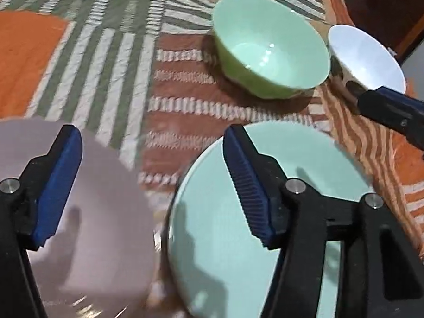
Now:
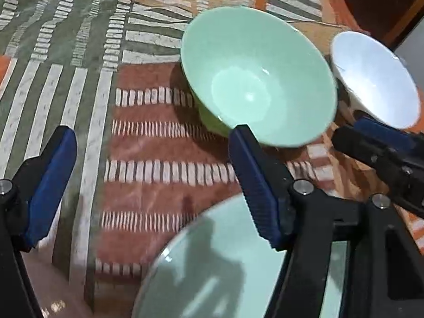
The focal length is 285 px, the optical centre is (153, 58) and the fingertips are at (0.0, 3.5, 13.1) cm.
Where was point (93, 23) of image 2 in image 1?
[137, 2]
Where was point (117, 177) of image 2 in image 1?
[160, 108]
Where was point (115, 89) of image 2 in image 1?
[157, 49]
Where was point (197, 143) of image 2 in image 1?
[222, 89]
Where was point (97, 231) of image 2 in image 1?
[142, 148]
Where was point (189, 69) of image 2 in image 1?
[219, 31]
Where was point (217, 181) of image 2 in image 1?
[236, 118]
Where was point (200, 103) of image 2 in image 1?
[227, 58]
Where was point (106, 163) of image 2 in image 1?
[151, 98]
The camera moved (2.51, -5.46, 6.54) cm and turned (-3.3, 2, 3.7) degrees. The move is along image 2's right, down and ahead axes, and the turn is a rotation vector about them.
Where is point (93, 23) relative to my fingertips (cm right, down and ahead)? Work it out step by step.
Same point in image 1: (137, 2)
Lens distortion: small
Without the rotation = (137, 2) rotated by (3.3, -2, -3.7) degrees = (123, -14)
Shift in y = -14 - 23 = -37 px
Pixels from centre = -14 - 58 = -72 px
Depth = (focal length * move down - pixels from centre * move ahead) / shift = (285 * (-5.46) - (-72) * 6.54) / (-37) = (-1556.1 - (-470.88)) / (-37) = -1085.22 / (-37) = 29.3 cm
Right of the camera ≈ -6.4 cm
Down from the camera ≈ -3.6 cm
From the fingertips = (right, down, depth) - fingertips = (-6.4, -3.6, 29.3) - (0.0, 3.5, 13.1) = (-6.4, -7.1, 16.2) cm
Between the fingers? no
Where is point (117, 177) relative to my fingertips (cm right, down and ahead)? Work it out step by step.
Same point in image 1: (160, 108)
Lens distortion: too large to triangulate
Depth ≈ 19.0 cm
Right of the camera ≈ -2.6 cm
Down from the camera ≈ 8.6 cm
From the fingertips = (right, down, depth) - fingertips = (-2.6, 8.6, 19.0) - (0.0, 3.5, 13.1) = (-2.6, 5.1, 5.9) cm
Between the fingers? no
